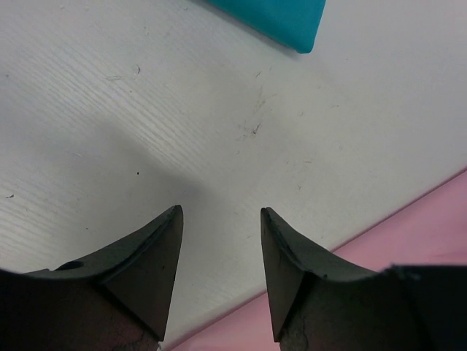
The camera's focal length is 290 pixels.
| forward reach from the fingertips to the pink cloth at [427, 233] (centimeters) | 8.6 |
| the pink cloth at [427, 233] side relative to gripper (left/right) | right |
